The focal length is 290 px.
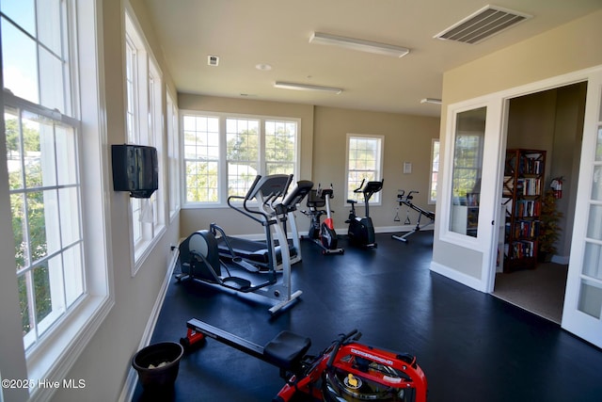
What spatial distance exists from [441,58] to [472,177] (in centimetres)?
159

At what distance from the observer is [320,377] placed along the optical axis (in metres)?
1.94

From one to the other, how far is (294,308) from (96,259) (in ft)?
7.05

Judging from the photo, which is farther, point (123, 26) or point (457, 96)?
point (457, 96)

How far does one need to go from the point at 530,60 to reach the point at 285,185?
2.94 m

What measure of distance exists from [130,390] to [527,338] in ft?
10.7

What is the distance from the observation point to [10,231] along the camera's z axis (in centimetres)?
83

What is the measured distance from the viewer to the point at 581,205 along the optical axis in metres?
2.69

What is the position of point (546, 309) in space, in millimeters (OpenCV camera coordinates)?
(2712, 1193, 3252)

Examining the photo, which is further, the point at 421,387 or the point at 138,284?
the point at 138,284

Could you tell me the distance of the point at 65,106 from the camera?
1.38 m

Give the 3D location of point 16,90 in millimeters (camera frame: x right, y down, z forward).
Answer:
(-991, -383, 1027)

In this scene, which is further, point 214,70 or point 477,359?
point 214,70

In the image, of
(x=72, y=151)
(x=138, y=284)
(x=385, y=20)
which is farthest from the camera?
(x=385, y=20)

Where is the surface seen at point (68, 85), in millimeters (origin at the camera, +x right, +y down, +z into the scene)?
(-1102, -548, 1396)

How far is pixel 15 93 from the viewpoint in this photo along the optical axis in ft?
3.33

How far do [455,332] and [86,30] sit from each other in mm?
3509

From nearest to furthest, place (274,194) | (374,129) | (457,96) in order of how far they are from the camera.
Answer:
1. (274,194)
2. (457,96)
3. (374,129)

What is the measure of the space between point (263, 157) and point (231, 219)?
1480mm

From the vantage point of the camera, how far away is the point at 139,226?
2.76 m

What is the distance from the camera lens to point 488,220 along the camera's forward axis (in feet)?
12.0

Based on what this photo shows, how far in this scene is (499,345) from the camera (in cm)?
259

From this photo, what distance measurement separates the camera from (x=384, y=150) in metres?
7.27
